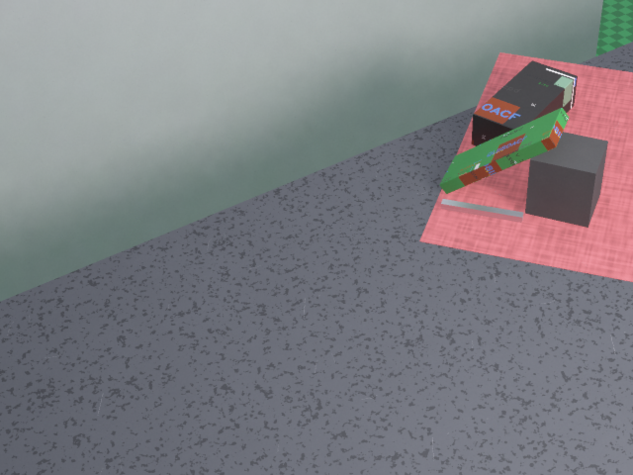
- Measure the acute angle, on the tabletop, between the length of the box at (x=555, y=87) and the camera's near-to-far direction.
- About 40°
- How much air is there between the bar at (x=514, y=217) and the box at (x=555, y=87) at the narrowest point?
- About 3.4 inches
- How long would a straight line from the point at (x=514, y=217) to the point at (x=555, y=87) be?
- About 7.5 inches
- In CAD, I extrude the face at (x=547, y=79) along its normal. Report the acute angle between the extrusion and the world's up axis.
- About 0°
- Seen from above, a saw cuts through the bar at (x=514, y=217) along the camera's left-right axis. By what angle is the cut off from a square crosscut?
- About 69°
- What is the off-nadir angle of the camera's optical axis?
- About 49°
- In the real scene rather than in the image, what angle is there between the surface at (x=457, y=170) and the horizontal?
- About 38°
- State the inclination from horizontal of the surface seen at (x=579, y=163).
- About 0°
